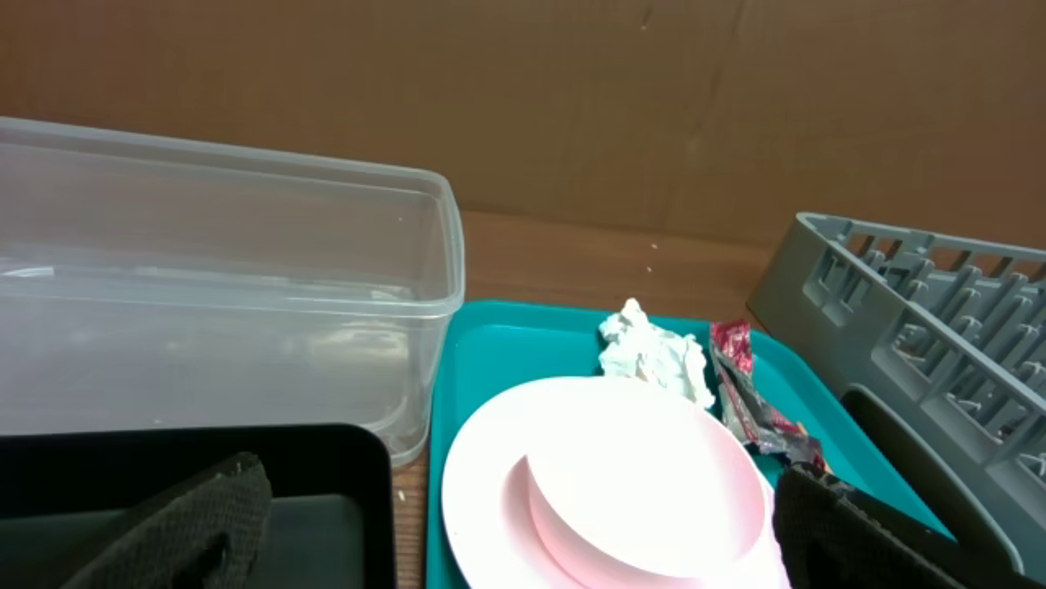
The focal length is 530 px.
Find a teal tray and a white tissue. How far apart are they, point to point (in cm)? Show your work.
Teal tray: at (517, 342), depth ~ 41.0 cm
White tissue: at (648, 354), depth ~ 37.8 cm
Offset across the image ~ 9.4 cm
Depth offset = 41.0 - 37.8 = 3.2 cm
Straight-line distance = sqrt(offset across the image**2 + depth offset**2) = sqrt(9.4**2 + 3.2**2) = 9.9 cm
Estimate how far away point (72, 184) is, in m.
0.347
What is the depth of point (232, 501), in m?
0.084
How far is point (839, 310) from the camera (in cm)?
43.6
